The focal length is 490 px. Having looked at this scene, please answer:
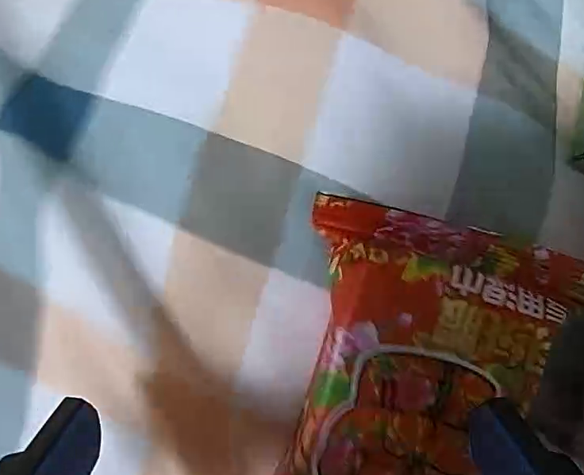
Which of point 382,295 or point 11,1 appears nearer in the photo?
point 382,295

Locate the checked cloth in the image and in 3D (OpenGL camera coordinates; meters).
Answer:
(136, 56), at (-0.044, 0.052, -0.128)

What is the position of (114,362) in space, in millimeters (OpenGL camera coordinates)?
(-45, -31, -114)

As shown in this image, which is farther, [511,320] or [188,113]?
[188,113]

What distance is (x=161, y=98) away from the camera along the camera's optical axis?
12.6 centimetres

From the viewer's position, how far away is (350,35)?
0.398ft

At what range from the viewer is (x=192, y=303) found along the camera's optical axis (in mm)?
119

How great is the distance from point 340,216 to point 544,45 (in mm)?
77

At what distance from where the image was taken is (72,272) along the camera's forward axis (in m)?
0.115

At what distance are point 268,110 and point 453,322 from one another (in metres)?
0.069

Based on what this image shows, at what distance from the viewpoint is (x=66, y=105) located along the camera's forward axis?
127mm

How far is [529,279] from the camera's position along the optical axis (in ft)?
0.340

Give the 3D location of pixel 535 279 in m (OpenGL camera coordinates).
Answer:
(0.057, -0.009, -0.103)

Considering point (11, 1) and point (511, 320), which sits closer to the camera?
point (511, 320)

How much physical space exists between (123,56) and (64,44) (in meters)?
0.022

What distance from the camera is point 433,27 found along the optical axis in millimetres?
119

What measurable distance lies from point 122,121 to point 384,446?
0.352 feet

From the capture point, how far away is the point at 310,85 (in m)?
0.122

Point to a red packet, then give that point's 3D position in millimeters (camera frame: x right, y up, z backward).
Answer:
(406, 406), at (26, -38, -104)
